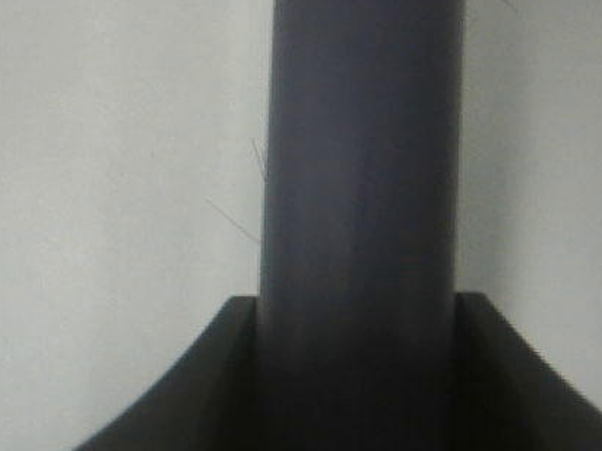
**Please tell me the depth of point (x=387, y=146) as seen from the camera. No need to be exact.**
That's 10 centimetres.

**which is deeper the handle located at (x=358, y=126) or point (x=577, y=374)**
I think point (x=577, y=374).

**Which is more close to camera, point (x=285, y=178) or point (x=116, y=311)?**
Looks like point (x=285, y=178).

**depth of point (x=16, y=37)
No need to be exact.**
About 25 centimetres from the camera.

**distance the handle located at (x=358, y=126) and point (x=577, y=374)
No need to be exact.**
Somewhere around 21 centimetres.

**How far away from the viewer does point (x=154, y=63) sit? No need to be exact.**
Approximately 25 centimetres.

